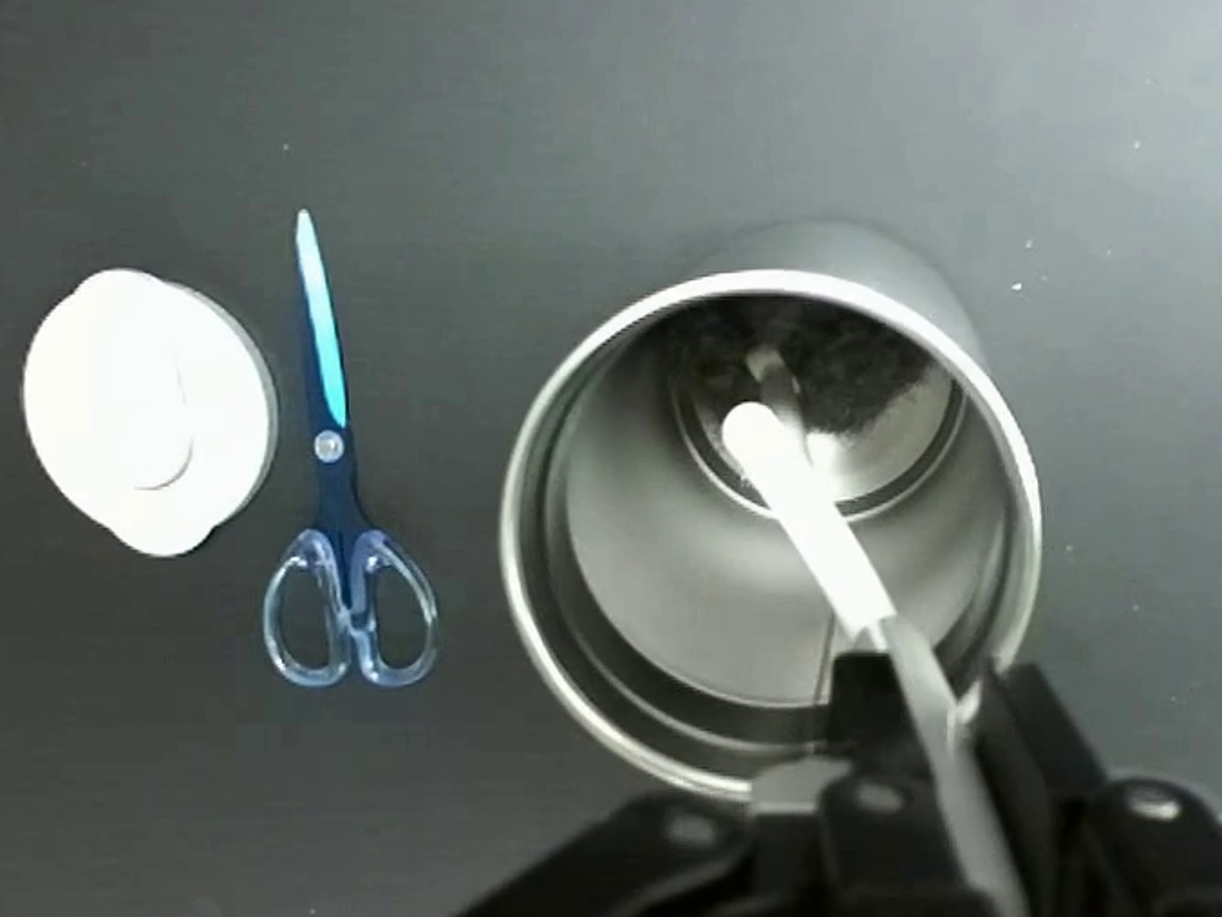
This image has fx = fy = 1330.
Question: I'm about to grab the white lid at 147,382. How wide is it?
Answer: 88 millimetres

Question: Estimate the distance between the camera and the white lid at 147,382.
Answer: 442 millimetres

